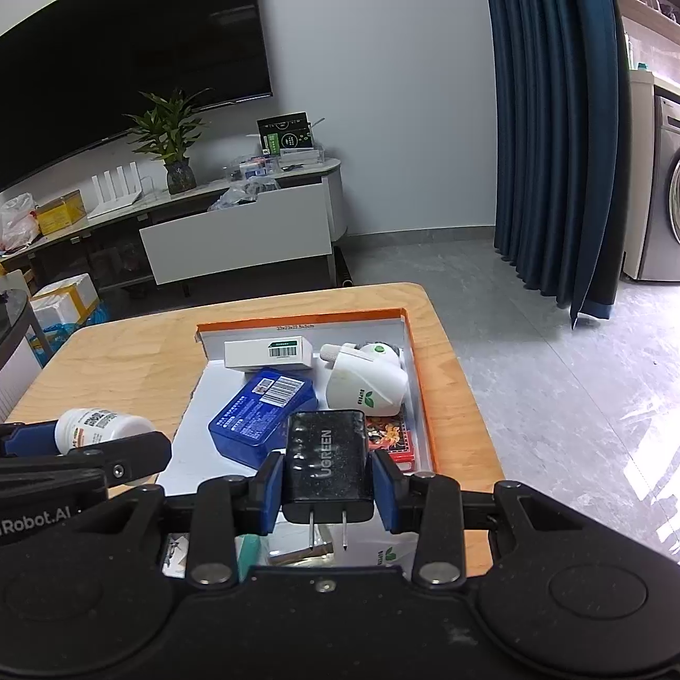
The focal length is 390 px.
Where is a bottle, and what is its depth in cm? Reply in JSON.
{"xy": [367, 378], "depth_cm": 28.3}
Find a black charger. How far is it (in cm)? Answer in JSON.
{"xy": [327, 480], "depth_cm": 12.8}
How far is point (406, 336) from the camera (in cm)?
37.1
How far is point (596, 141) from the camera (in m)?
0.71
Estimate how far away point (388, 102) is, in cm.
125.8
